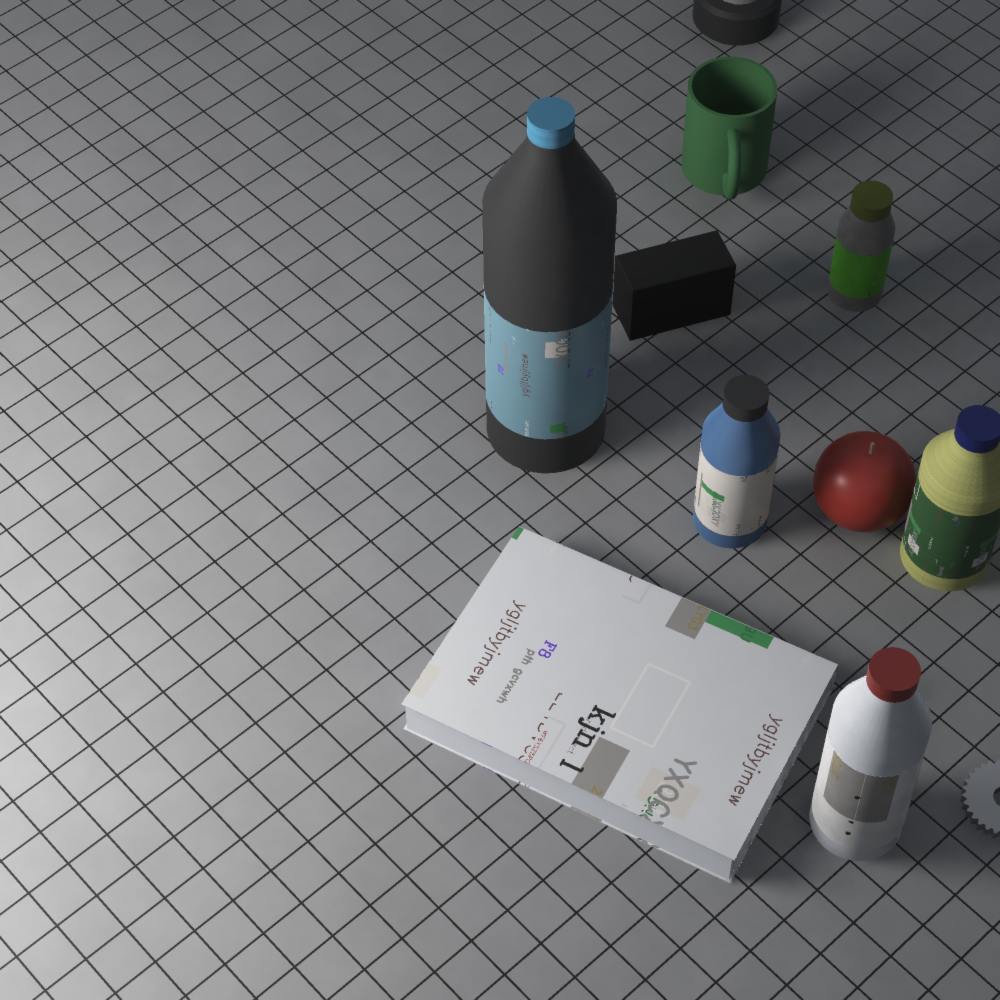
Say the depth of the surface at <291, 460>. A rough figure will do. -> I'd say 5 feet.
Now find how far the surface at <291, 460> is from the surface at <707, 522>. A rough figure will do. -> Straight line: 1 foot.
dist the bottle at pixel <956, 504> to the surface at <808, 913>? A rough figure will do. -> I'd say 1 foot.
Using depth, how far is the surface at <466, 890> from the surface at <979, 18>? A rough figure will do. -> Close to 3 feet.
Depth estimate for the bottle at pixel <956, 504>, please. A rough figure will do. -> 5 feet from the camera.
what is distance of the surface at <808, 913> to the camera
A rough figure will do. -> Roughly 4 feet.
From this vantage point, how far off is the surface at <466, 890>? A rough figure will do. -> Approximately 4 feet.
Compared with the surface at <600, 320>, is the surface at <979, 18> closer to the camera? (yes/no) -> no
